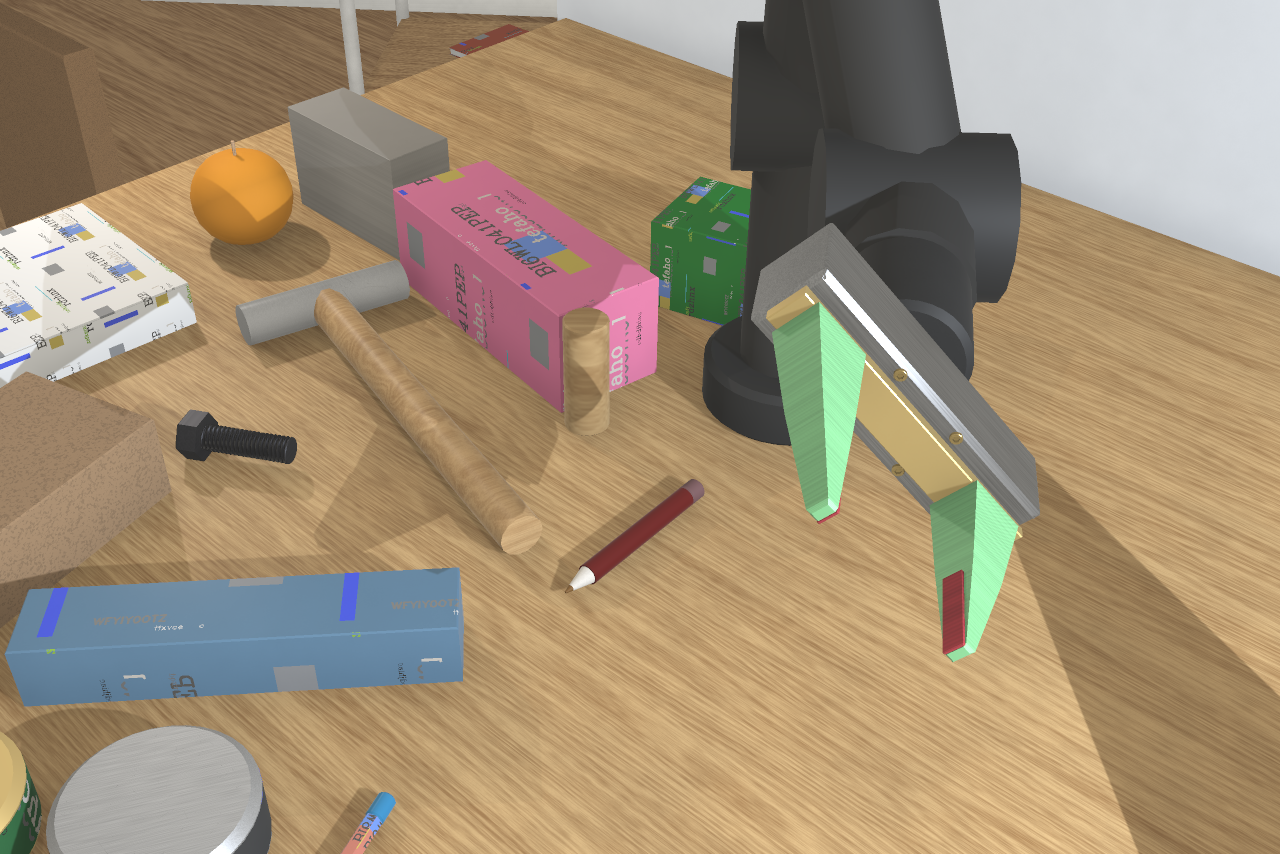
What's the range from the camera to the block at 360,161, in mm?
953 millimeters.
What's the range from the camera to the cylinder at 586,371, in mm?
787 millimeters.
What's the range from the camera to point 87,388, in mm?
846 millimeters.
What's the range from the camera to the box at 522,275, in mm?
825 millimeters.
